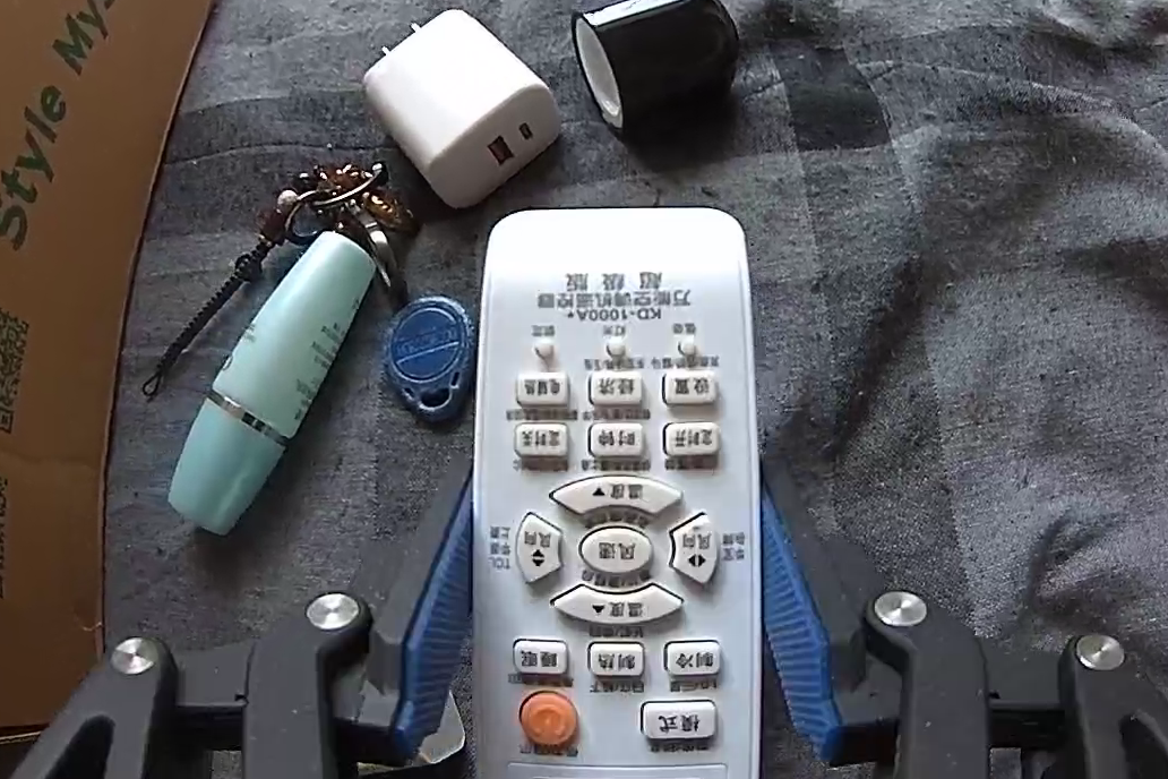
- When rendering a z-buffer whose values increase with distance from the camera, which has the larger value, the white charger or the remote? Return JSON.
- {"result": "the white charger"}
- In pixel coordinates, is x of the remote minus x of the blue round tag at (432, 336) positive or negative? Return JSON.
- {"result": "positive"}
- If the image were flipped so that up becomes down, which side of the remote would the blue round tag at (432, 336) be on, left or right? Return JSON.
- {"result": "left"}
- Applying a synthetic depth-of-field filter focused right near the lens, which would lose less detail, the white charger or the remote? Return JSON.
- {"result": "the remote"}
